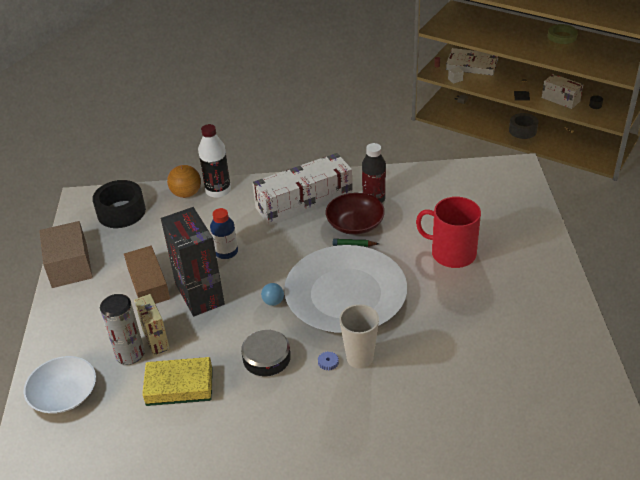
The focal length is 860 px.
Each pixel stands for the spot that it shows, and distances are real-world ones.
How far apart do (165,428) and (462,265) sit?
0.643 meters

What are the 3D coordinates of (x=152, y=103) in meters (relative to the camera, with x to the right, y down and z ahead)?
(-0.728, -0.593, 3.723)

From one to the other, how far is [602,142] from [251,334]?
89.19 inches

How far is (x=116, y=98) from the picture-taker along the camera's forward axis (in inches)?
148.27

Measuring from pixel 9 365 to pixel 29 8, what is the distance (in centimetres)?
203.3

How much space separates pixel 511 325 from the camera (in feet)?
5.091

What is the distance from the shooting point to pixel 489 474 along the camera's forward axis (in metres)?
1.328

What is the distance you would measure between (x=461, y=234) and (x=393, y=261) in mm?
143

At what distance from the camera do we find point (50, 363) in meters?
1.501

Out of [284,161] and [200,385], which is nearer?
[200,385]

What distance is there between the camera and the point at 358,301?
160.8cm

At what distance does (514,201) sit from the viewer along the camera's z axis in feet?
5.931

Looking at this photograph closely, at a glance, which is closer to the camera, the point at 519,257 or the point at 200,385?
the point at 200,385

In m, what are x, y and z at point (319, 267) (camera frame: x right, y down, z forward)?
(-0.001, 0.054, 1.673)

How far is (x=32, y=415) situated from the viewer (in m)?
1.452

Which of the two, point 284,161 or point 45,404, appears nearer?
point 45,404

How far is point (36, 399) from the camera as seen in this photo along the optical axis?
1.462m
